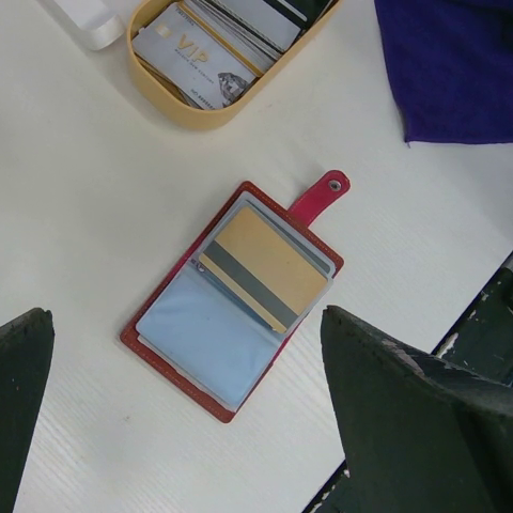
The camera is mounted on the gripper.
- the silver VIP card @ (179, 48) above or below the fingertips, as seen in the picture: above
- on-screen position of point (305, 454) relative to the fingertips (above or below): below
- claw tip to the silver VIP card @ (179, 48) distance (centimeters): 26.4
